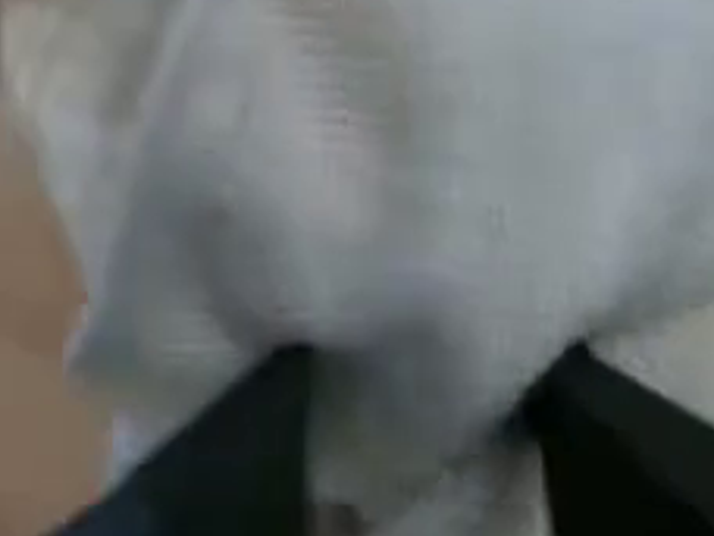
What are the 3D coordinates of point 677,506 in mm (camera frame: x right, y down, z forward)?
(22, 16, 72)

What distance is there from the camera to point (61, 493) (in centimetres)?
33.6

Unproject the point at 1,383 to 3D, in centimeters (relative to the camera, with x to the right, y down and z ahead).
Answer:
(-11.5, 3.7, 32.6)

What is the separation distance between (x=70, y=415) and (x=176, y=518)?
0.276 m

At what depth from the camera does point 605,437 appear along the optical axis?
0.273 feet

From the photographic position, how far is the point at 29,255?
315 mm

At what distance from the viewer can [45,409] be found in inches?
12.94

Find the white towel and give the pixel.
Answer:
[414, 358]

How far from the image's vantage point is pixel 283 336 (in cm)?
10.7

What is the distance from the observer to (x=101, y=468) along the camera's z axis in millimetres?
334

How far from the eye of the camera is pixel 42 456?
13.10 inches

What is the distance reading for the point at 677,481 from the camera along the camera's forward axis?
7.4 cm
